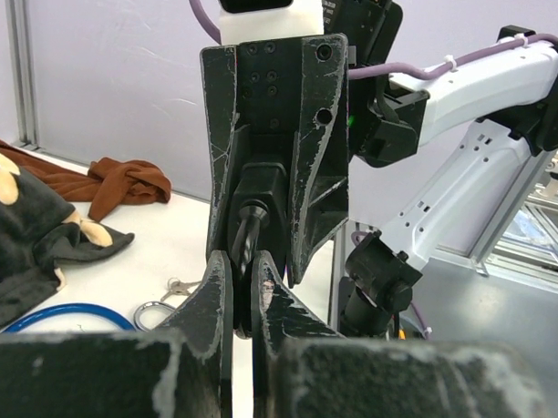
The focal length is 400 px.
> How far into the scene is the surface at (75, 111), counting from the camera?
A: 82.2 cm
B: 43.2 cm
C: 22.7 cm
A: 82.2 cm
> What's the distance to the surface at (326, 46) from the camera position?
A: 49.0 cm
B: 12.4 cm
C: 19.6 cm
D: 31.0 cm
C: 19.6 cm
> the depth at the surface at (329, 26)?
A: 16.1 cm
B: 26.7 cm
B: 26.7 cm
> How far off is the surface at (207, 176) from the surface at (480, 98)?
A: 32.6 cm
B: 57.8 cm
B: 57.8 cm
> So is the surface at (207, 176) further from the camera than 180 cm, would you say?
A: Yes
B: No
B: No
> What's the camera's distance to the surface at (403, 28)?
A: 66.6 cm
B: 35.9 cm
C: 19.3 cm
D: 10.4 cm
A: 66.6 cm
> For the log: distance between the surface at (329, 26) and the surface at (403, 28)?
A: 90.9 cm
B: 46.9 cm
B: 46.9 cm
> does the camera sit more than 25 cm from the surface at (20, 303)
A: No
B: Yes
B: Yes
